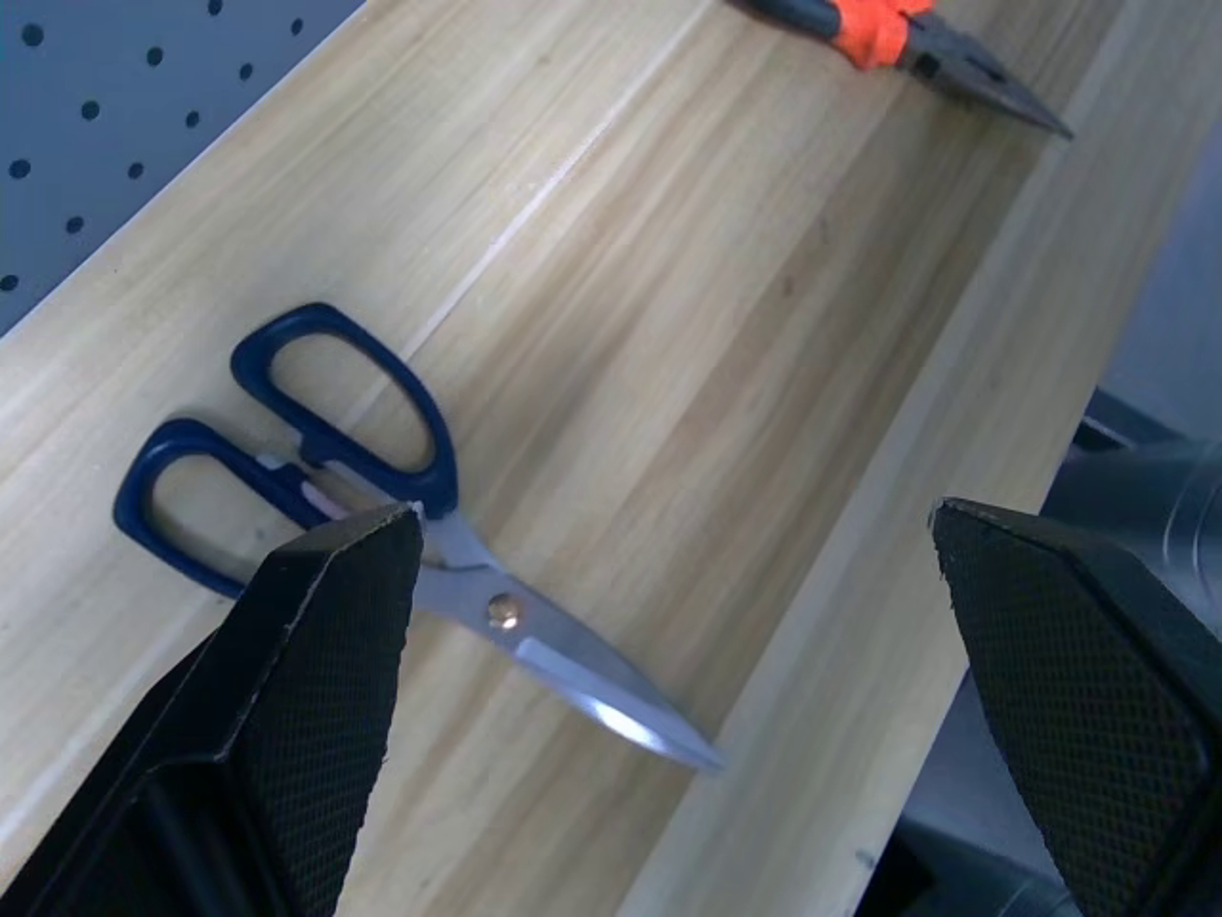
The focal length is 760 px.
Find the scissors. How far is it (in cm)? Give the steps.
Pixel: (468, 587)
Endpoints: (277, 318), (606, 727)
Apparent size = √((606 − 277)² + (727 − 318)²) = 525 px
Actual size ≈ 15.4 cm
Depth = focal length × actual size ÷ apparent size = 760 × 15.4 ÷ 525 = 22.3 cm
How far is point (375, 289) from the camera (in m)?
0.24
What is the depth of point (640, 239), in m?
0.25
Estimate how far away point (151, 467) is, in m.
0.21
